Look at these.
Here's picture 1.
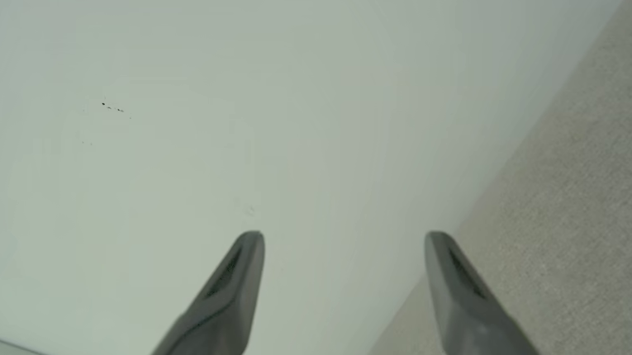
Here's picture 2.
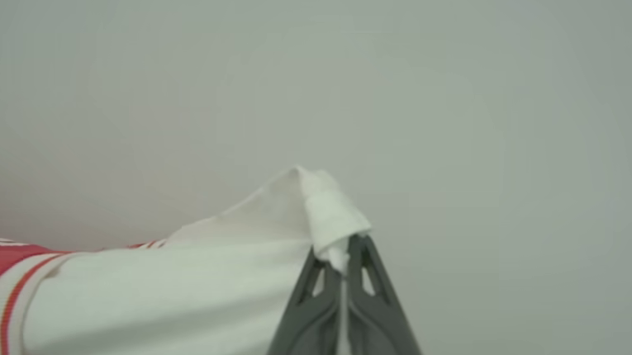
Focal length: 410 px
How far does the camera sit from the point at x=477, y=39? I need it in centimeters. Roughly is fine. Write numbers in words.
Twenty-seven centimetres

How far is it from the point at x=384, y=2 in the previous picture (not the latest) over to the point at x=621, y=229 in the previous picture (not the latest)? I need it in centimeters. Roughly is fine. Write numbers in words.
Forty centimetres

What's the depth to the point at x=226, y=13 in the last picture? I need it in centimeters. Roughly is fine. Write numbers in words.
Twenty-nine centimetres

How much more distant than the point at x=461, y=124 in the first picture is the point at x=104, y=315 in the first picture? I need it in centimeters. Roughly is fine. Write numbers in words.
Thirty-five centimetres

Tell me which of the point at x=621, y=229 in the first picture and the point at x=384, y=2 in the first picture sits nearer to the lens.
The point at x=621, y=229 in the first picture

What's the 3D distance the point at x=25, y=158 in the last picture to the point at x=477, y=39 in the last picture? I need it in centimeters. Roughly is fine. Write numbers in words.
Thirty-four centimetres

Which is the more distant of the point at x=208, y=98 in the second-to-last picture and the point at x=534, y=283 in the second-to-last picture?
The point at x=208, y=98 in the second-to-last picture

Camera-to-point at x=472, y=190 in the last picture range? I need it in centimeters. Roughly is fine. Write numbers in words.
Twenty-eight centimetres

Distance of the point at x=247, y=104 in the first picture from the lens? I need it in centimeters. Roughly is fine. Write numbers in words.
Sixty-two centimetres

